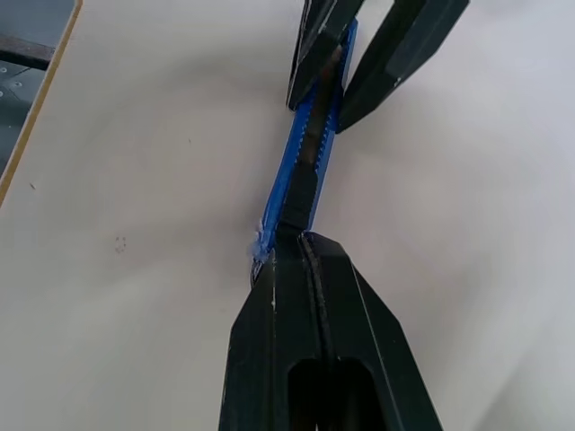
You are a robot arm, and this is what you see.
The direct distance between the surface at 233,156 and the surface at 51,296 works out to 6.3cm.
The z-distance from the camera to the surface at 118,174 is 10.2cm.
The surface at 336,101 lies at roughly 11.9cm from the camera.
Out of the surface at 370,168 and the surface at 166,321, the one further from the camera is the surface at 370,168.
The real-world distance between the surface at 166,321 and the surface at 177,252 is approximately 1.9cm.
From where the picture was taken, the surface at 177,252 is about 10.2cm away.
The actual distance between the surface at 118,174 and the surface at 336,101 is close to 7.3cm.
